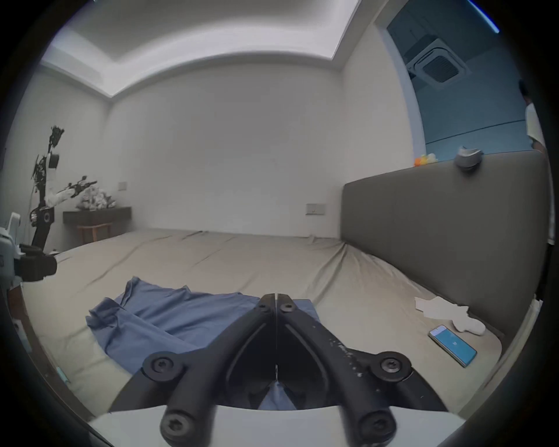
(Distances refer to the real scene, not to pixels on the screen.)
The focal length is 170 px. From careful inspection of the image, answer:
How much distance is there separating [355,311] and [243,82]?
1993mm

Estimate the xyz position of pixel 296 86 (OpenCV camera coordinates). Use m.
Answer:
(0.167, -1.385, 1.286)

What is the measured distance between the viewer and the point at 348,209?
1.276m

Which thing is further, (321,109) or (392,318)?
(321,109)

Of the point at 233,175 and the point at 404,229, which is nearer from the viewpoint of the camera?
the point at 404,229

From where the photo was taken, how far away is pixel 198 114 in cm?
128.7

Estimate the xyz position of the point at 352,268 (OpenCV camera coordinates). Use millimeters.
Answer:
(355, 218, 743)

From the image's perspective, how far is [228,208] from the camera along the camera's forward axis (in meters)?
1.431

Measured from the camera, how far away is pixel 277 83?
1.275 meters

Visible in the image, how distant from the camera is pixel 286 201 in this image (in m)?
1.445

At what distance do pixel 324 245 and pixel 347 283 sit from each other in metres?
0.615

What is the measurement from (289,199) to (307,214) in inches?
8.26

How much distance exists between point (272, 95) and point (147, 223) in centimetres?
184.4

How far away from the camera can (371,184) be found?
914mm

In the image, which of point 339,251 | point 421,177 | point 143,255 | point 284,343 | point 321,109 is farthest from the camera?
point 321,109

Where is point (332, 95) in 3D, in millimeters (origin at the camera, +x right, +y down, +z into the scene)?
(541, -1324, 1305)

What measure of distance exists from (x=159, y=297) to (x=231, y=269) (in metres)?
0.345

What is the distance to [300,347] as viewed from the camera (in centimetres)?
6.3

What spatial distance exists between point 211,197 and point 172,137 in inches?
32.03

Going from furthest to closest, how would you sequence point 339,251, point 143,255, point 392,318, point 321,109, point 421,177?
point 321,109 → point 339,251 → point 143,255 → point 421,177 → point 392,318

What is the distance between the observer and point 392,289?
1.651ft

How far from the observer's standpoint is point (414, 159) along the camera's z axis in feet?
1.970

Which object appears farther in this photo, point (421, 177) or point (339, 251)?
point (339, 251)
